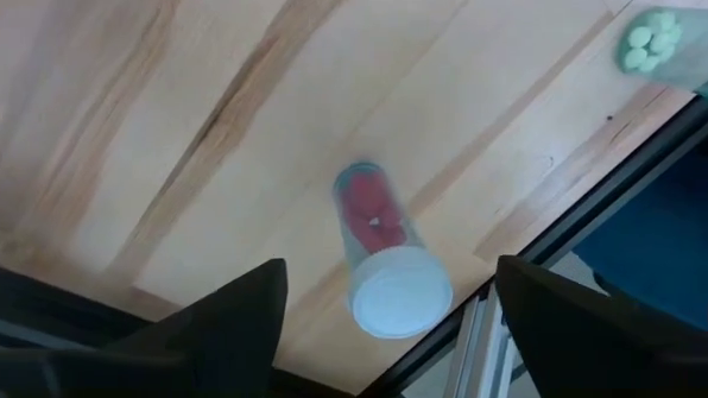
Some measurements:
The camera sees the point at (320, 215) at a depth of 15.4 centimetres.
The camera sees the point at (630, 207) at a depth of 17.4 centimetres.
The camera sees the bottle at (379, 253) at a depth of 10.0 centimetres.
